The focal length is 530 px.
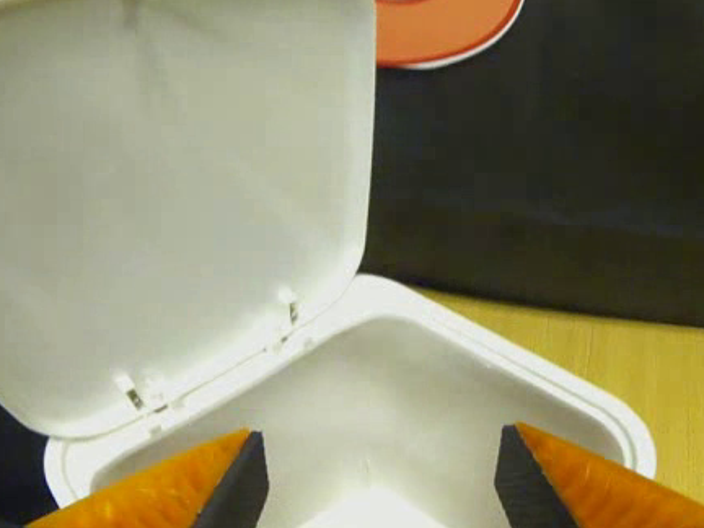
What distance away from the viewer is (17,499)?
54.4 cm

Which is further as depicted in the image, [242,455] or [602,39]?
[602,39]

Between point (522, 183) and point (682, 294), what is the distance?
0.235 metres

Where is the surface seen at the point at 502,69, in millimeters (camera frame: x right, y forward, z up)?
(130, 411, 192)

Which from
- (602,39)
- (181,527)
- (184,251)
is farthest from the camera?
(602,39)

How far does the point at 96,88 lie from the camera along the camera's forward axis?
13.8cm

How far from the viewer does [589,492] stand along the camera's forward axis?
0.337ft

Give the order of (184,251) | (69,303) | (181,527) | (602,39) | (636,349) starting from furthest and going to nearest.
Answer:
(636,349) → (602,39) → (184,251) → (69,303) → (181,527)

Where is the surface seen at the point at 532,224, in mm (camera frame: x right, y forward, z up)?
(176, 486, 43)

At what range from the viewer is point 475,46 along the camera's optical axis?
0.407 metres

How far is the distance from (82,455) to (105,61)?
0.544 ft

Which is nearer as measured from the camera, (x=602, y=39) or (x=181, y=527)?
(x=181, y=527)

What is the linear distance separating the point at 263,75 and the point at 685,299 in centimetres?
51.6

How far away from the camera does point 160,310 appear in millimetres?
194

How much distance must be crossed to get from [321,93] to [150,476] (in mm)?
173

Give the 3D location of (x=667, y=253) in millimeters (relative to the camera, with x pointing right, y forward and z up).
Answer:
(317, 458, 7)

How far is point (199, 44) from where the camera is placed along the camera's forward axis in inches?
6.14

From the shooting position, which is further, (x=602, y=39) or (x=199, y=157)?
(x=602, y=39)

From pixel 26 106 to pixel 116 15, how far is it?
0.041m

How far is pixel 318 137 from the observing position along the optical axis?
0.217 metres

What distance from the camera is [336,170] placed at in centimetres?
23.3

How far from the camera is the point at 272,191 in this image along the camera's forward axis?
0.212 meters

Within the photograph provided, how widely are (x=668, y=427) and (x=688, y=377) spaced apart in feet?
0.257
